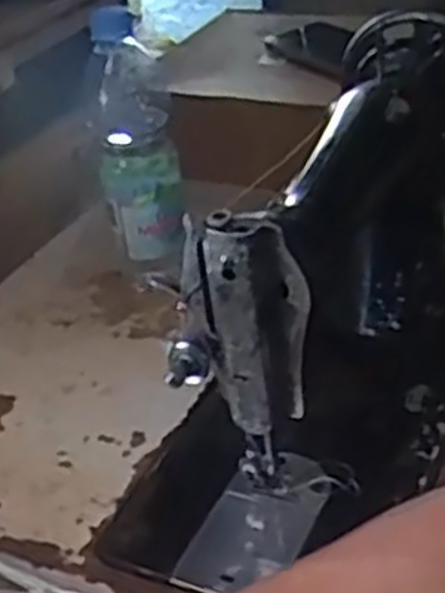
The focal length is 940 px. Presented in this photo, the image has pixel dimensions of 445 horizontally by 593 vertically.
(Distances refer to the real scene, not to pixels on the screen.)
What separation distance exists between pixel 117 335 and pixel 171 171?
0.139 m

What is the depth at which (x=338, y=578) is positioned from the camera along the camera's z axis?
12.91 inches

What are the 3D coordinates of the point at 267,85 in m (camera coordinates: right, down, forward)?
(0.045, -0.212, 0.930)

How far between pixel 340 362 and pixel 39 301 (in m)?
0.275

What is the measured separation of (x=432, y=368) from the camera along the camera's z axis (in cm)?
68.1

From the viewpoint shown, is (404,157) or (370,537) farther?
(404,157)

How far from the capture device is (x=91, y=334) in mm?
781

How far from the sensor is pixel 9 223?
1.047m

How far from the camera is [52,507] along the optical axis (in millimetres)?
623

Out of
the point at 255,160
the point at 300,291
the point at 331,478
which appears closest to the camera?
the point at 300,291

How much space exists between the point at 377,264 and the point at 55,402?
25.9 cm

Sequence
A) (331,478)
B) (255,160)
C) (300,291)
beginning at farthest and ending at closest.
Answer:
(255,160), (331,478), (300,291)

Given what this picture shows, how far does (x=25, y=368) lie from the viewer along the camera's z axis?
0.752m

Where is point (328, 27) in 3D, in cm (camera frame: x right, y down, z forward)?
(11.7, -29.8, 101.9)

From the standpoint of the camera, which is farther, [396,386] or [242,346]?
[396,386]

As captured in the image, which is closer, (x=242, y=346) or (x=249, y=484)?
(x=242, y=346)

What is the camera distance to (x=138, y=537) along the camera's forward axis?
1.928ft

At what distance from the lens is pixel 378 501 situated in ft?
1.927

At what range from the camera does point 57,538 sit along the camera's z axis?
60.0 centimetres

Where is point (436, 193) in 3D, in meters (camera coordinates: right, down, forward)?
(0.160, -0.077, 0.693)

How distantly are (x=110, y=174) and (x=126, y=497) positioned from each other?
26.4 cm

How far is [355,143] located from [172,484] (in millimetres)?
254

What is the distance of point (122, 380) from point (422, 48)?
34.7cm
